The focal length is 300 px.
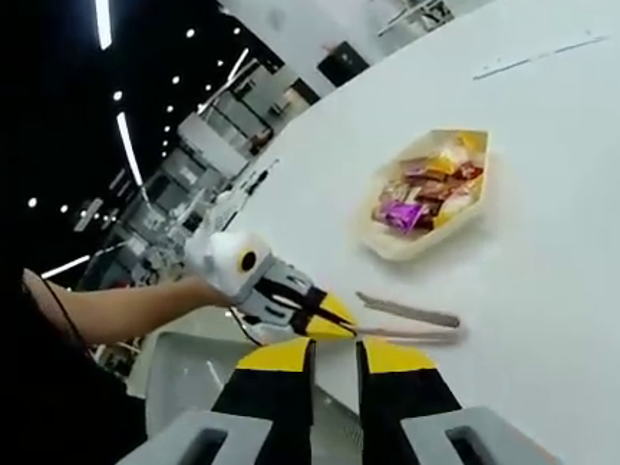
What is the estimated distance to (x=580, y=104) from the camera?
0.225 m

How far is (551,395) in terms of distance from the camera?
0.129m

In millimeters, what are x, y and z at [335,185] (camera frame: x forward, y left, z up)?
(645, -53, 100)

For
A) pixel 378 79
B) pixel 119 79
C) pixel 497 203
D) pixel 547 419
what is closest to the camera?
pixel 547 419

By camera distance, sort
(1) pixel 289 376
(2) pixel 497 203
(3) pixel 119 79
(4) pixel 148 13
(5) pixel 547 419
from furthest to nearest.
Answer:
(3) pixel 119 79
(4) pixel 148 13
(2) pixel 497 203
(5) pixel 547 419
(1) pixel 289 376

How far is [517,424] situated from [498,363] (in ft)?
0.172

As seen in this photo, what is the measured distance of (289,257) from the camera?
585 millimetres

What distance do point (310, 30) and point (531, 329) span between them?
3172 millimetres

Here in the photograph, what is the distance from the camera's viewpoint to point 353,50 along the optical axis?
2.535m

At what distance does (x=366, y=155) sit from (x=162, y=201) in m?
5.433

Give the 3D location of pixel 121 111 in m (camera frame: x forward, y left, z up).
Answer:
(3.471, 2.729, 1.623)

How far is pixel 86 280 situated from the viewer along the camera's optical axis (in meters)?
4.534

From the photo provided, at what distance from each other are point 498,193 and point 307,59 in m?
3.203

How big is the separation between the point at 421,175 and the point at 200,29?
4.496 m

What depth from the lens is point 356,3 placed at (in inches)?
95.41

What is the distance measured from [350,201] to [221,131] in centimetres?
534.6

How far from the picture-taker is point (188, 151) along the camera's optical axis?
5.259 meters

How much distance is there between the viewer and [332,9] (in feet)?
7.597

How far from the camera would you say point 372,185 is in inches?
17.38

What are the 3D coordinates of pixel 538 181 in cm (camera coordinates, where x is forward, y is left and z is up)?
(23.8, -22.7, 4.6)

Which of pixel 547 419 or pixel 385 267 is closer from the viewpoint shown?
pixel 547 419

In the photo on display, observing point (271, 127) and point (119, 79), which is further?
point (271, 127)

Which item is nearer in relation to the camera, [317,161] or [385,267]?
[385,267]
